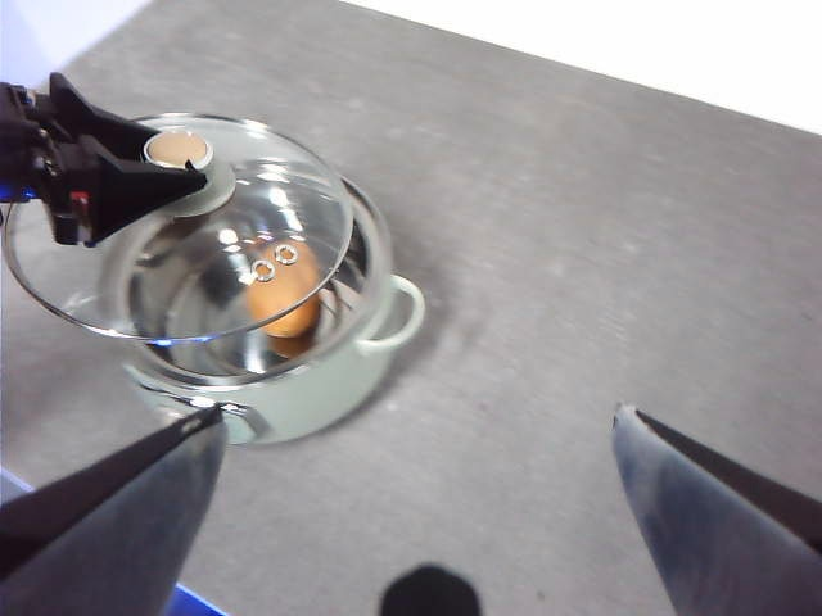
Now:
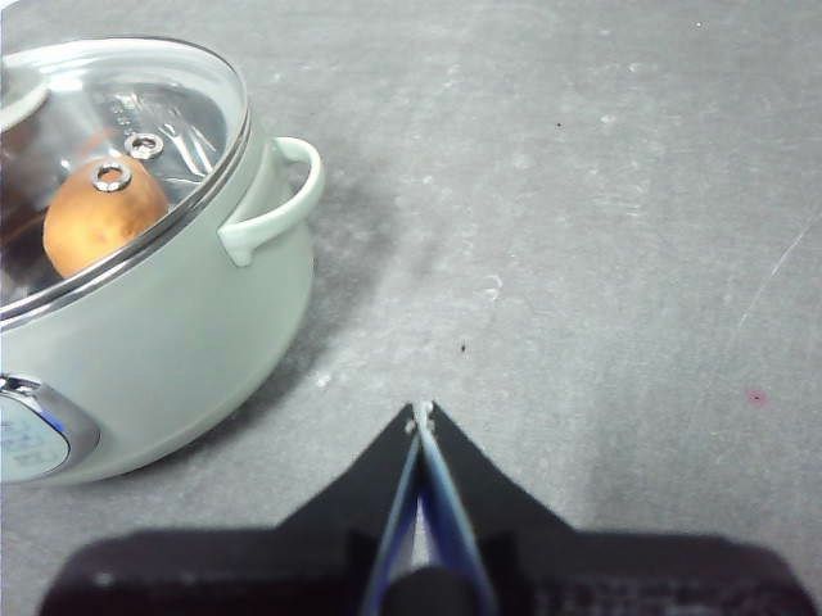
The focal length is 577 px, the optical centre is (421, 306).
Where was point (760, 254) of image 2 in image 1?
[691, 391]
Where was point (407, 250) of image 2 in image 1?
[463, 323]
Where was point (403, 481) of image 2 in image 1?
on the gripper
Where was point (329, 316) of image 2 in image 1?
[401, 361]
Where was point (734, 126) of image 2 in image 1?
[717, 280]
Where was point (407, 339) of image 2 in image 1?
[449, 391]
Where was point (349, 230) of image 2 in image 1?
[427, 295]
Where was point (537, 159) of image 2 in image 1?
[569, 270]
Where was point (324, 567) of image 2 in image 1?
on the gripper
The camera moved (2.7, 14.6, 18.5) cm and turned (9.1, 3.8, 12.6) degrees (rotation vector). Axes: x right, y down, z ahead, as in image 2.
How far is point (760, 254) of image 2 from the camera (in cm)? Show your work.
Same point in image 1: (691, 391)
Lens distortion: small
Corrected for the turn = (691, 391) rotated by (-9.1, -3.8, -12.6) degrees = (675, 425)
Shift in y = 425 - 254 = 171 px
Pixels from centre = 425 - 306 = 119 px
Depth = (focal length × move down - pixels from centre × move ahead) / shift = (577 × 14.6 - 119 × 18.5) / 171 = (8424.2 - 2201.5) / 171 = 6222.7 / 171 = 36.4 cm
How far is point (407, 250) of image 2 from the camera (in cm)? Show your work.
Same point in image 1: (463, 323)
Lens distortion: small
Corrected for the turn = (463, 323) rotated by (-9.1, -3.8, -12.6) degrees = (438, 409)
Shift in y = 409 - 250 = 159 px
Pixels from centre = 409 - 306 = 103 px
Depth = (focal length × move down - pixels from centre × move ahead) / shift = (577 × 14.6 - 103 × 18.5) / 159 = (8424.2 - 1905.5) / 159 = 6518.7 / 159 = 41.0 cm
